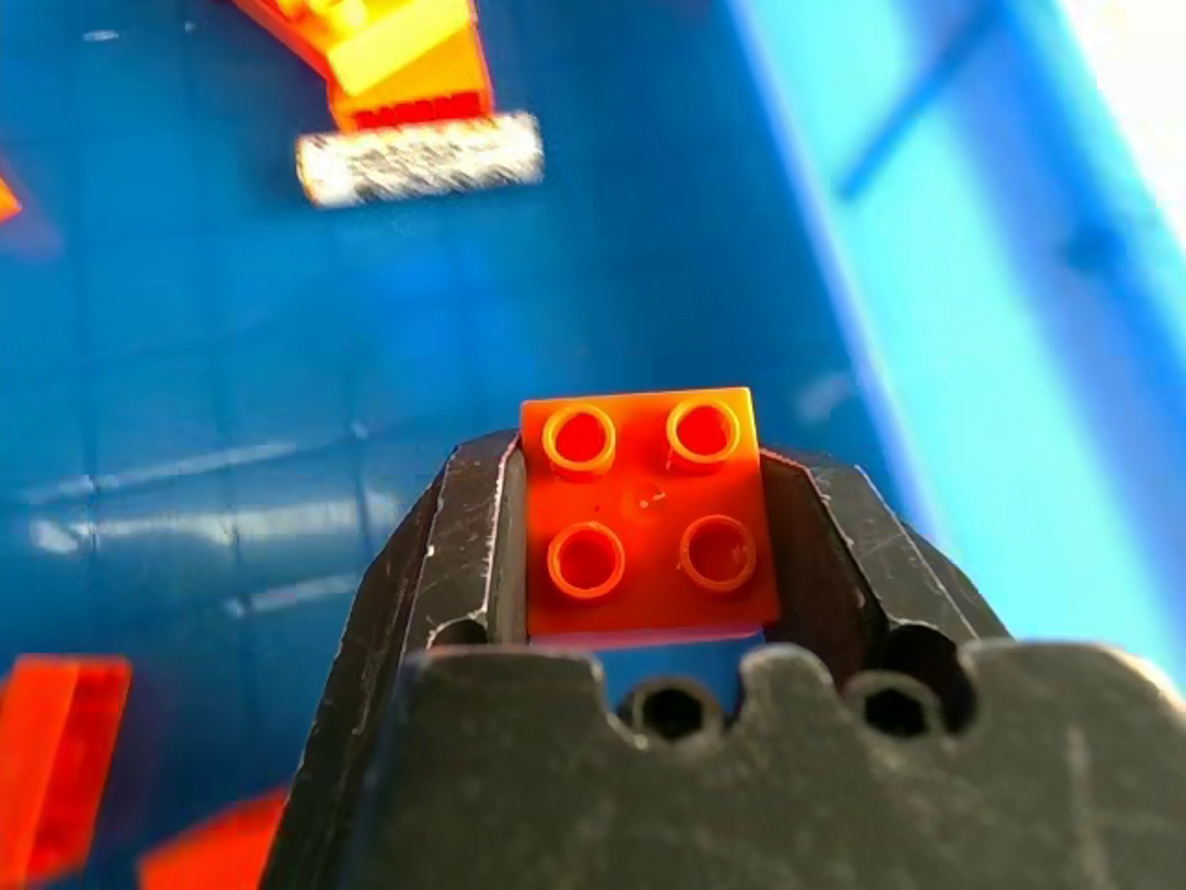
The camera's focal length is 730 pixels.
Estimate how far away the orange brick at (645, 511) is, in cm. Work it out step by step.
Actual span ≈ 3.2 cm
Edges: (638, 394), (653, 642)
Span in pixels = √((653 − 638)² + (642 − 394)²) = 248 px
Distance = focal length × actual span / span in pixels = 730 × 3.2 / 248 = 9.4 cm
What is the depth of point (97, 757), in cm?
11.2
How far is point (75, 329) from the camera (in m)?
0.139
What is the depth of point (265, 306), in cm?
14.2
